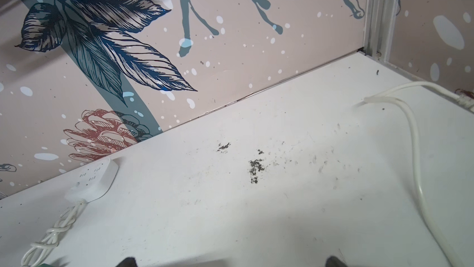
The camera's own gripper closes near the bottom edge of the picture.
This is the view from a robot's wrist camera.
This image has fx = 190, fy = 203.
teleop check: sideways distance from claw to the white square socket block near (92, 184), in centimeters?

Left: 29.0 cm.

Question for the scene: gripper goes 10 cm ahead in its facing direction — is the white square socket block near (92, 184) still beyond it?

Yes.

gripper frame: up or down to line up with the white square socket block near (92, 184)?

Down.

